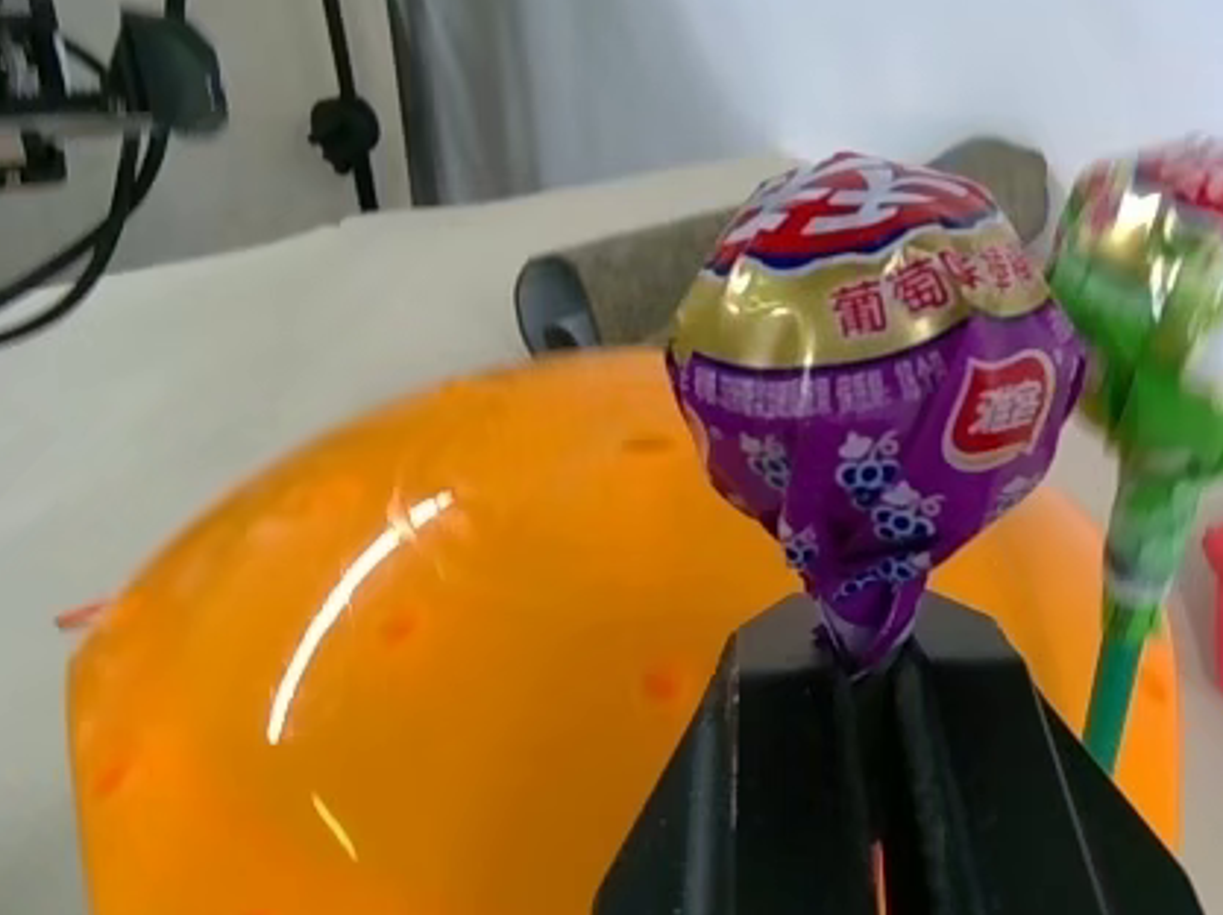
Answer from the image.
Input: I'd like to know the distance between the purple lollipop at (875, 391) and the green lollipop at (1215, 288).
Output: 2.9 centimetres
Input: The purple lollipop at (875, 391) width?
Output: 2.7 centimetres
